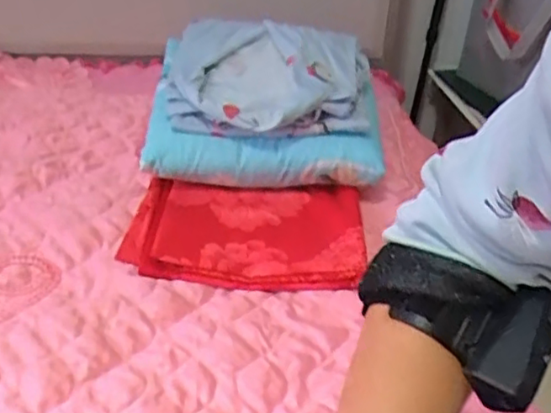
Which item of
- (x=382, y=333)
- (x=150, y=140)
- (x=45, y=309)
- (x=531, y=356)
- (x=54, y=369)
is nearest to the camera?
(x=531, y=356)

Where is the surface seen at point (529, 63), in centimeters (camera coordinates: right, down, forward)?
(46.7, -26.3, 118.5)

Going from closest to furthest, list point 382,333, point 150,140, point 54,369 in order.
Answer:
point 382,333 → point 54,369 → point 150,140

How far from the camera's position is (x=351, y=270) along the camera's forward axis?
80.9 centimetres

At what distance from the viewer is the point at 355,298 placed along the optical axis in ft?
2.619

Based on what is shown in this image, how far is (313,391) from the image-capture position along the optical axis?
708 millimetres

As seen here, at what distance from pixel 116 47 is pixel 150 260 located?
2.195ft

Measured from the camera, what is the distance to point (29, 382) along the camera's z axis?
694 mm

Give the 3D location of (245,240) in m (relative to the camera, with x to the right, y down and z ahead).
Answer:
(-0.041, 0.046, 0.868)

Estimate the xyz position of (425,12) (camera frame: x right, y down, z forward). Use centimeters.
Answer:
(32.6, -42.3, 140.2)

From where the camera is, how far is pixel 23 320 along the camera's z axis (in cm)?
76.1

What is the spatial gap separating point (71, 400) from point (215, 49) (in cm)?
55.5

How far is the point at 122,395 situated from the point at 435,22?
109.7 centimetres

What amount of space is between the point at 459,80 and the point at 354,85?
1.701 ft

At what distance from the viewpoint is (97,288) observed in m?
0.811

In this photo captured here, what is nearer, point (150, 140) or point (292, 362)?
point (292, 362)

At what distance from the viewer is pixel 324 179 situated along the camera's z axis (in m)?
0.939

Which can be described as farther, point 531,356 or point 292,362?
point 292,362

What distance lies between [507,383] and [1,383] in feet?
1.846

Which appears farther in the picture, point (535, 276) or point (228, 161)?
point (228, 161)

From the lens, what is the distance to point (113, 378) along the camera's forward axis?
2.302 ft

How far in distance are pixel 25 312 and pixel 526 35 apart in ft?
3.151

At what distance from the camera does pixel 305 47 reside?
0.958 meters
